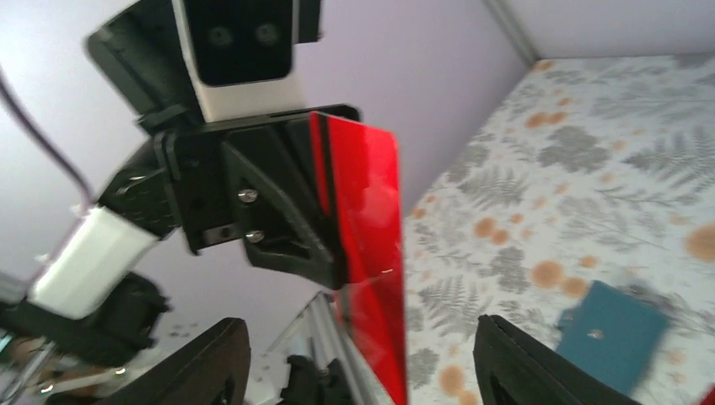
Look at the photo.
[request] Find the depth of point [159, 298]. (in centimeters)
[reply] It's roughly 43.2 cm from the lens.
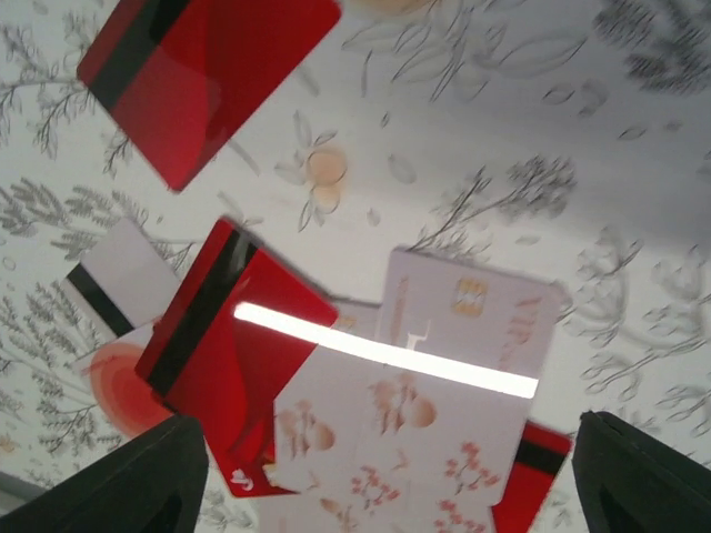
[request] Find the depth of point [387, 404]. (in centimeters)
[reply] It's roughly 16.9 cm from the lens.
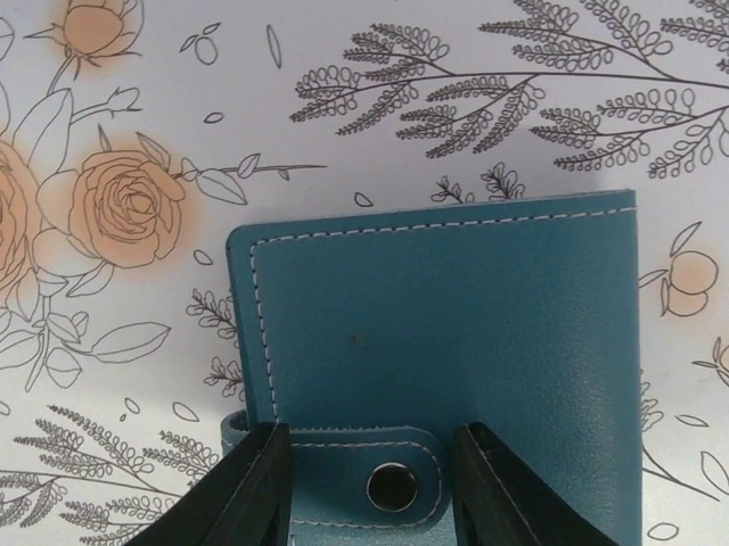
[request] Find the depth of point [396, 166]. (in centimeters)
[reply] It's roughly 10.1 cm from the lens.
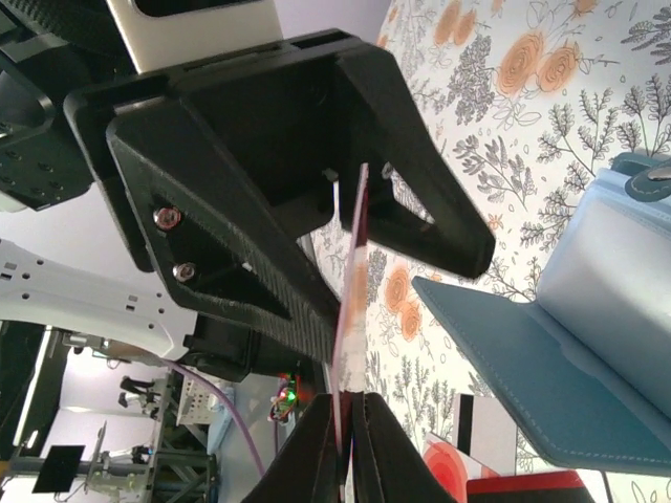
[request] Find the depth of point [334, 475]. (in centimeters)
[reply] It's roughly 7.0 cm from the lens.
